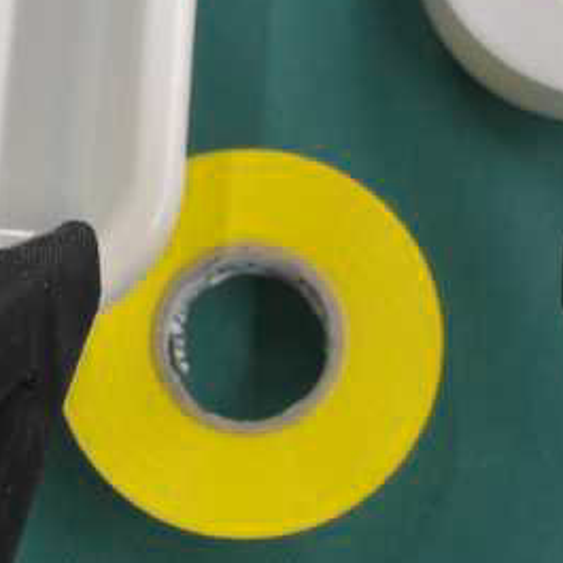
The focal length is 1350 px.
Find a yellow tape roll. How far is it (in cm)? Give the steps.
Pixel: (277, 213)
Edges: (174, 522), (366, 190)
Size in pixels = sqrt((366 - 174)**2 + (522 - 190)**2) = 384 px
Real size ~ 7.3 cm
Depth = focal length * real size / size in pixels = 1350 * 7.3 / 384 = 25.7 cm
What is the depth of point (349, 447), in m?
0.25
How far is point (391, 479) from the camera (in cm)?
26.9
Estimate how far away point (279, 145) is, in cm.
28.4
